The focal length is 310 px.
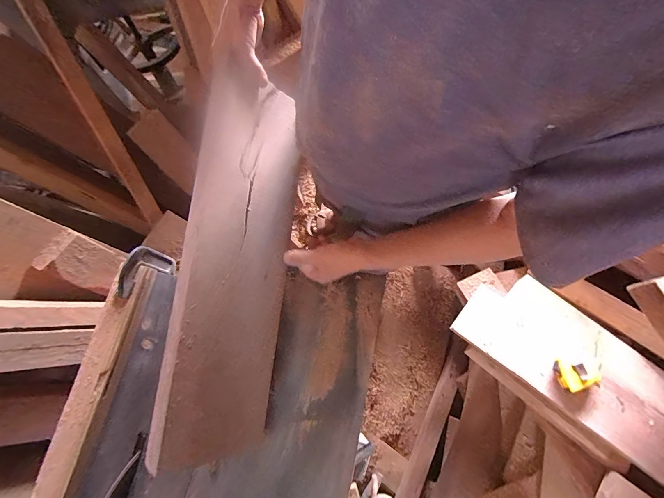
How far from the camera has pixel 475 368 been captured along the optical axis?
102.6 cm

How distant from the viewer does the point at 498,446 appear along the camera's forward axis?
2.881 ft

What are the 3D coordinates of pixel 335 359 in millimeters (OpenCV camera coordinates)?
(6, 203, 572)

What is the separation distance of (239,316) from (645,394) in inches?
34.82

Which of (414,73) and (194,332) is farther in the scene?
(194,332)

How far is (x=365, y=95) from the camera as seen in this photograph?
279 mm

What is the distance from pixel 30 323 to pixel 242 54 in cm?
69.7

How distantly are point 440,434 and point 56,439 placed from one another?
1026 millimetres

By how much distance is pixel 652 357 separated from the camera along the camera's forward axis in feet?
2.441

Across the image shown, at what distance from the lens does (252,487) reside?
0.519m

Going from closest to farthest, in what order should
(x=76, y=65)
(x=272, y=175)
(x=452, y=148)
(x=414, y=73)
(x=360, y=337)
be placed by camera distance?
(x=414, y=73) < (x=452, y=148) < (x=272, y=175) < (x=360, y=337) < (x=76, y=65)

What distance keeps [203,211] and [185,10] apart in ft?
2.179

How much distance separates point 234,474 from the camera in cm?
51.7

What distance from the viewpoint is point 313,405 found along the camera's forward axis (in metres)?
0.553

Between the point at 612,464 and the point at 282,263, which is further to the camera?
the point at 612,464

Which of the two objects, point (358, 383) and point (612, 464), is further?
point (612, 464)

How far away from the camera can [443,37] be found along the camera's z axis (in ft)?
0.607

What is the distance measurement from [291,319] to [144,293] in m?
0.279

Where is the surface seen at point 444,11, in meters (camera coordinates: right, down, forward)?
(0.063, -0.133, 0.175)

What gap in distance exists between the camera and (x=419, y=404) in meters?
1.139

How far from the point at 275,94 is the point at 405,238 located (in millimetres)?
337

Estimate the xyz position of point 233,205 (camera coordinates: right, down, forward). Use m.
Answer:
(-0.153, -0.067, 0.486)

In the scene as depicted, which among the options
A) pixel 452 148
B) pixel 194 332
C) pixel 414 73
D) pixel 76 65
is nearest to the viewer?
pixel 414 73
